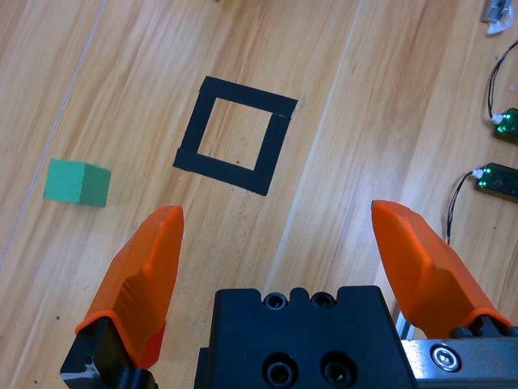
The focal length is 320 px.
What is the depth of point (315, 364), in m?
0.063
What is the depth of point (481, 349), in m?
0.069
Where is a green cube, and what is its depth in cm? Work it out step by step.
Position in the image: (74, 181)
Opposite edges: (74, 202), (80, 161)
Size in the image = sqrt((80 - 74)^2 + (202 - 161)^2) = 41 px
True size ≈ 3.9 cm
Depth = focal length * true size / size in the image = 320 * 3.9 / 41 = 30.4 cm
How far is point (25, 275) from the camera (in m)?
0.342
